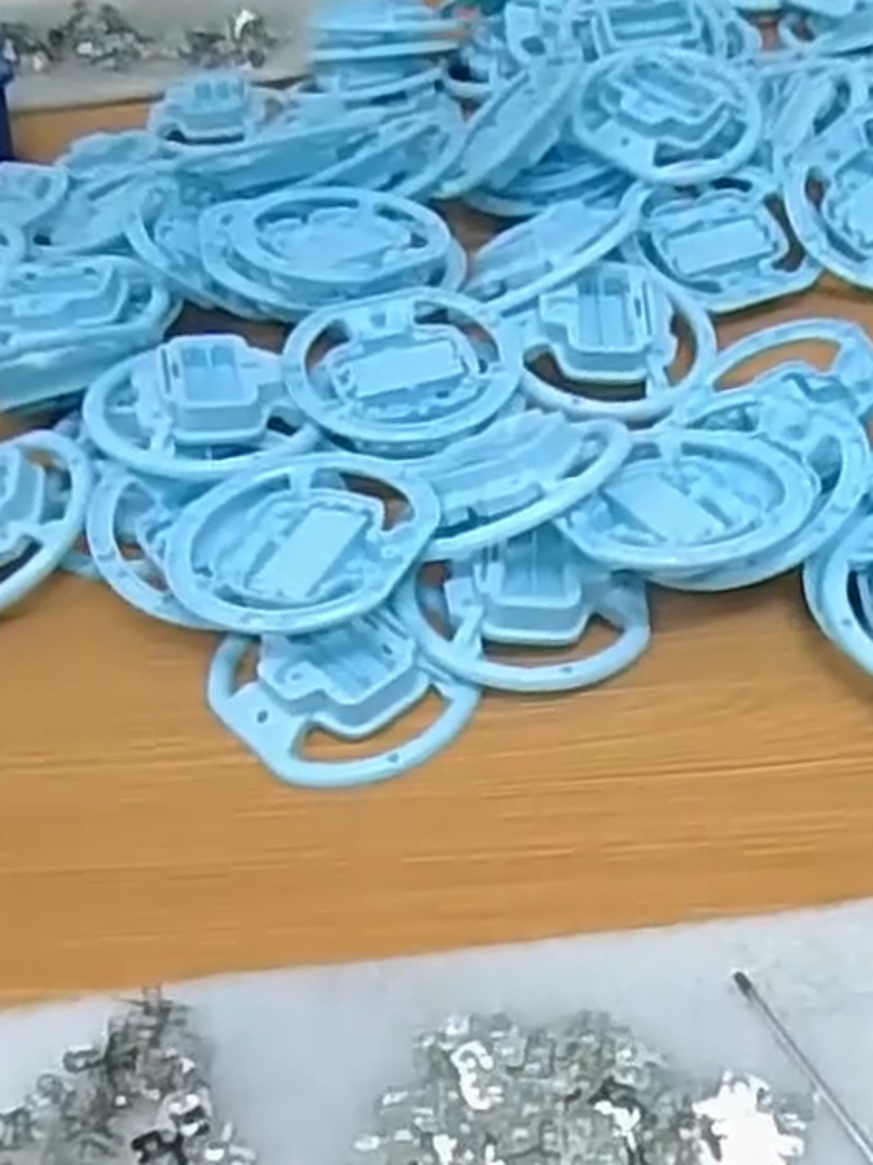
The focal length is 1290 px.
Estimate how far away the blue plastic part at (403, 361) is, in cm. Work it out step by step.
Edges: (284, 370), (523, 370)
Actual size: about 11.0 cm
Size in the image = 523 - 284 = 239 px
Depth = focal length * actual size / size in the image = 1290 * 11.0 / 239 = 59.4 cm
